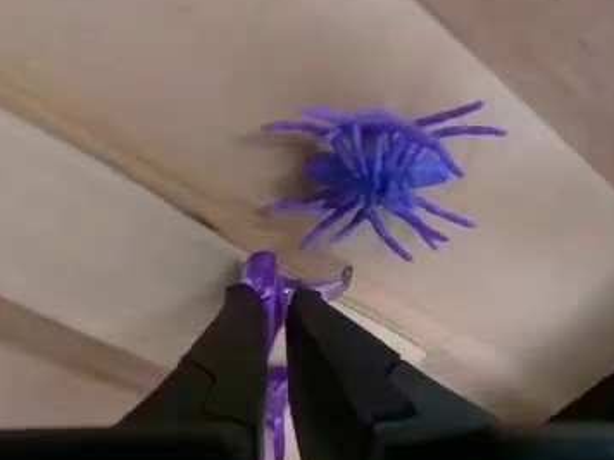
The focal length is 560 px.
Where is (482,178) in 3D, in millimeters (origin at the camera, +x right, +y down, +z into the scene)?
(32, -10, 110)

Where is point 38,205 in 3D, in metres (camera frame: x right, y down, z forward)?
(-0.047, -0.004, 0.093)

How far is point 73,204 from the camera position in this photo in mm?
94

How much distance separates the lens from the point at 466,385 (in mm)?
144

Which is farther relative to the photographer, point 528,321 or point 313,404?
point 528,321

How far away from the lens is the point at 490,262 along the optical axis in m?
0.123

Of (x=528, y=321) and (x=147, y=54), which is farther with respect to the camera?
(x=528, y=321)

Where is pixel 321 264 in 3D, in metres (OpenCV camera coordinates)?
(0.003, 0.007, 0.114)

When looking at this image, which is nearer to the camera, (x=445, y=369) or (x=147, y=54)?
(x=147, y=54)

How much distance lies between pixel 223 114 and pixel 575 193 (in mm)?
72

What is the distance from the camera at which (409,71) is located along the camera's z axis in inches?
3.74

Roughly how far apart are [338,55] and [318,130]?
0.013 m

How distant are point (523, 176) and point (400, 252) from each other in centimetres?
2.7

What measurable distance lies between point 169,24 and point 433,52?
4.3 cm

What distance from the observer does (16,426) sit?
122 mm

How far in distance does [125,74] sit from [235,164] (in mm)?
24

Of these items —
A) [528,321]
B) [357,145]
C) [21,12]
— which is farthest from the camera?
[528,321]

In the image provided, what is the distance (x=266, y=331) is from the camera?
8.5cm

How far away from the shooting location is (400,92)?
0.097 metres

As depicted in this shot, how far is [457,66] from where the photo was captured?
0.096m

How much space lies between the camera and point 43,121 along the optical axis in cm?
8.5

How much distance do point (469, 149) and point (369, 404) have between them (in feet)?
0.190

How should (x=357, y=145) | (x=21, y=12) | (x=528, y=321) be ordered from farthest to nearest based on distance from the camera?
(x=528, y=321)
(x=357, y=145)
(x=21, y=12)
